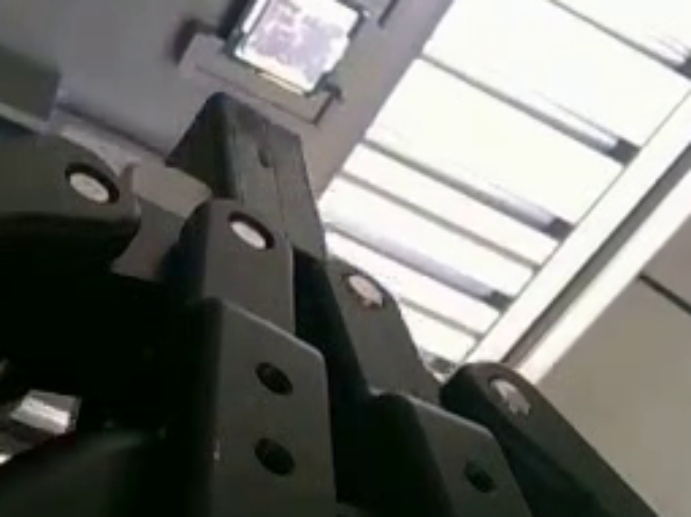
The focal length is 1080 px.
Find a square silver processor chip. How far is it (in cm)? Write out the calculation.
Position in the image: (294, 39)
Edges: (247, 11), (344, 59)
Size in pixels = √((344 - 247)² + (59 - 11)²) = 108 px
Real size ≈ 3.7 cm
Depth = focal length × real size / size in pixels = 1080 × 3.7 / 108 = 37.0 cm
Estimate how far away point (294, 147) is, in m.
0.16
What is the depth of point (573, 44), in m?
0.38
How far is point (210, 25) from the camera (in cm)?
36.6
